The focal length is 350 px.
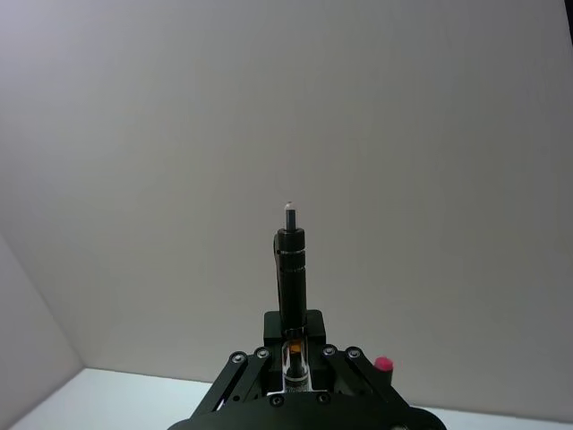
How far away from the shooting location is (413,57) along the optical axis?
0.254 metres

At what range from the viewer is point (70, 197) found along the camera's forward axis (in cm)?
56.5

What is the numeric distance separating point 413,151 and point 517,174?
7.6 centimetres

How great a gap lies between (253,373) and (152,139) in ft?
1.170

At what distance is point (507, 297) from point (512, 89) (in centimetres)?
17.4

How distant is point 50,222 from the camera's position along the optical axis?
2.113ft

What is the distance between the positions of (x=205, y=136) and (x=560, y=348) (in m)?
0.388

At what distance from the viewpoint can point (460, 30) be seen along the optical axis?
0.764 ft

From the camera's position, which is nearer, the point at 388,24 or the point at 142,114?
the point at 388,24

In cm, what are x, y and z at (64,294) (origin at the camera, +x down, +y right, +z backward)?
(17.1, -47.6, -75.8)

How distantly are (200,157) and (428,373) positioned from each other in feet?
1.137

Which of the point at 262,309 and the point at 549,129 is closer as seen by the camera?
the point at 549,129

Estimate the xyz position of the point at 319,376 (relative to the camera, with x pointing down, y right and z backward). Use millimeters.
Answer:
(68, 15, -147)

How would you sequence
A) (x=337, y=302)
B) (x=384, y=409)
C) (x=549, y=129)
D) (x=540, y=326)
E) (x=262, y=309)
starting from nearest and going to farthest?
(x=384, y=409) < (x=549, y=129) < (x=540, y=326) < (x=337, y=302) < (x=262, y=309)

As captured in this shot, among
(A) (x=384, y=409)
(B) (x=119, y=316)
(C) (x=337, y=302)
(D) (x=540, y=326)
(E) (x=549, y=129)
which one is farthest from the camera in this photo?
(B) (x=119, y=316)

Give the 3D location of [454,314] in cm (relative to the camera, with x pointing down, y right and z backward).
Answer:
(9.5, 16.2, -33.4)

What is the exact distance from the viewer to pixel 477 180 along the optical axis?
0.890 feet

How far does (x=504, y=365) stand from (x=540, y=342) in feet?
0.145

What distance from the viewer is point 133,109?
16.39 inches

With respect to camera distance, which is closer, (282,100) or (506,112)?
(506,112)

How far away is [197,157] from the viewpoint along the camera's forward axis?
0.402m

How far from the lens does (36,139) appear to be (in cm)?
54.0

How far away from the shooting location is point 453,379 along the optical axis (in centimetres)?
36.9
